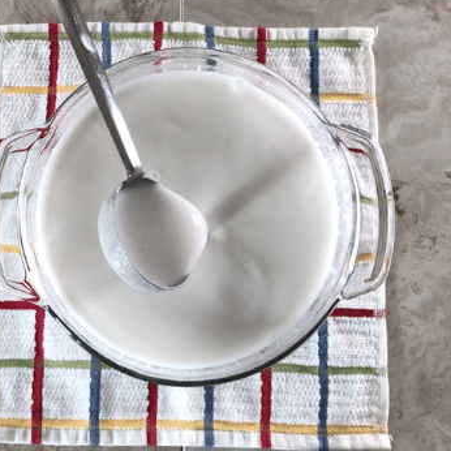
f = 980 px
[INFO] measured depth of the clear glass mixing bowl seen at (329, 138): 68.7 cm
[INFO] the bowl handle seen at (8, 210) observed depth: 70.4 cm
